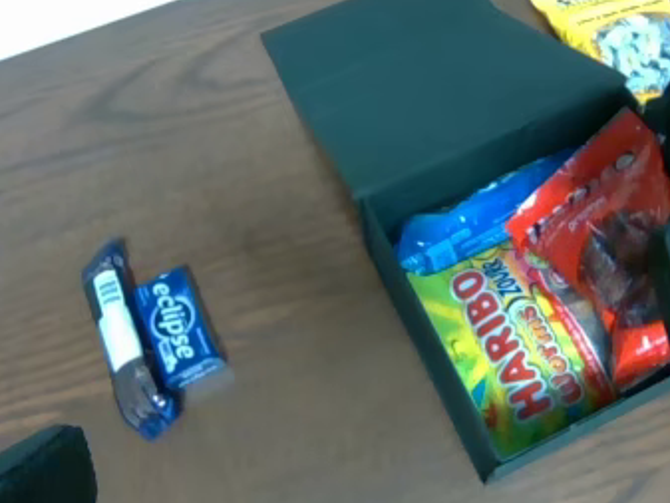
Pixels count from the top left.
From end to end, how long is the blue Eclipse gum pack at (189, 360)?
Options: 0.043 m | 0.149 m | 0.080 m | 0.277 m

0.080 m

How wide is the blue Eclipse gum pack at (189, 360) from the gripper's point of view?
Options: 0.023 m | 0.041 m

0.041 m

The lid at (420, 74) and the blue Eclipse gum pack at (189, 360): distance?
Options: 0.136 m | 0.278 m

0.278 m

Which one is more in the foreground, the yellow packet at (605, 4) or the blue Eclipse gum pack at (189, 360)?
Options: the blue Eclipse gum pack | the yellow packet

the blue Eclipse gum pack

